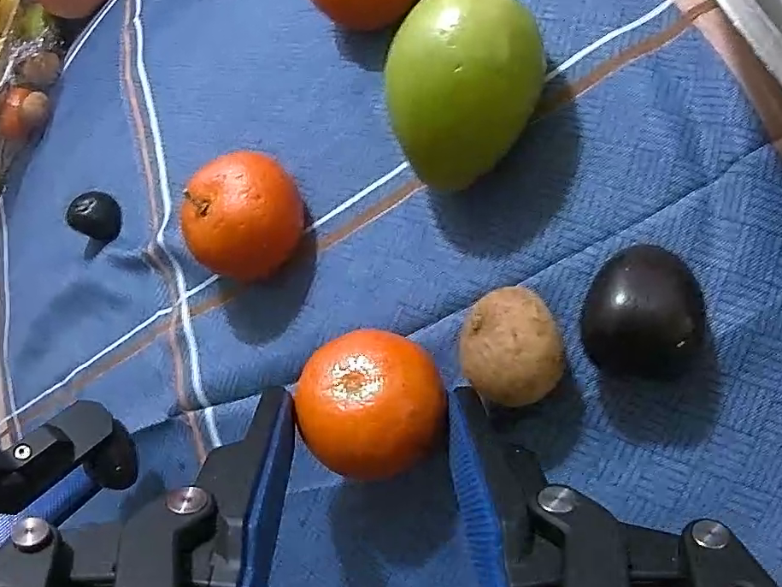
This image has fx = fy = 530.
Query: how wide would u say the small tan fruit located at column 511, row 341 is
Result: 2.3 centimetres
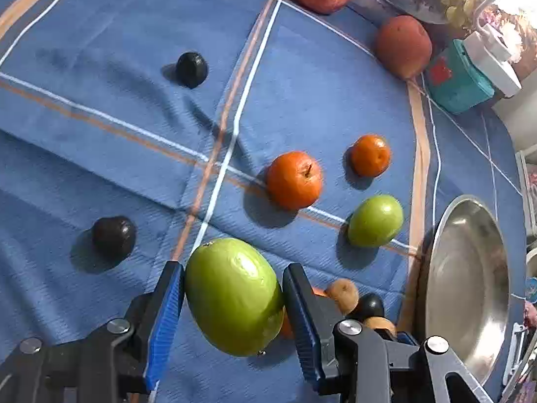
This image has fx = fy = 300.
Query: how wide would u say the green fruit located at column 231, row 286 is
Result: 3.4 centimetres
